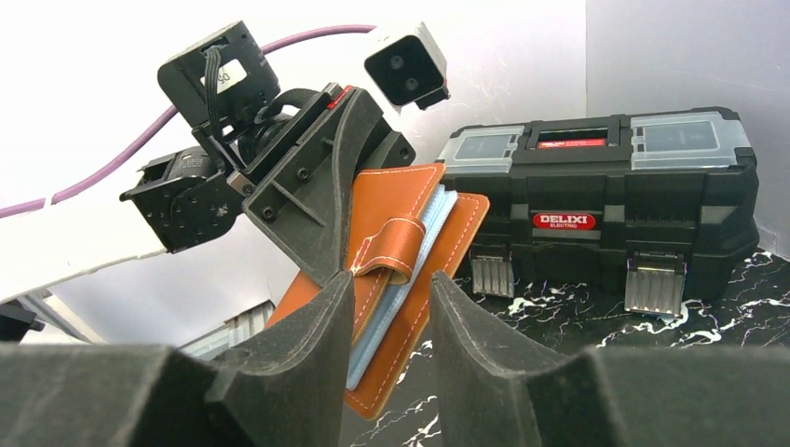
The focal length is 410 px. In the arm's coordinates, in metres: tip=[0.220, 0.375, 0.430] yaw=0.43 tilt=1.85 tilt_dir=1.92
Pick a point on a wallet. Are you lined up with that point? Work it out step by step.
Wallet: pixel (385, 241)
Going straight down, the gripper lands at: (402, 310)
Gap right in the image: about 0.001 m
Gap up in the image: about 0.010 m
Image right, in the arm's axes = (cos(yaw), sin(yaw)) = (cos(0.43), sin(0.43)) = (0.909, 0.417)
Image up, in the arm's axes = (-sin(yaw), cos(yaw)) = (-0.417, 0.909)
Move = gap right * image right + gap up * image up = 0.001 * (0.909, 0.417) + 0.010 * (-0.417, 0.909) = (-0.003, 0.010) m
Target = tip + move = (0.220, 0.375) + (-0.003, 0.010) = (0.217, 0.385) m
Distance to move = sqrt((-0.003)^2 + 0.010^2) = 0.010 m
Lined up (within 0.02 m)? 0.010 < 0.02, so yes
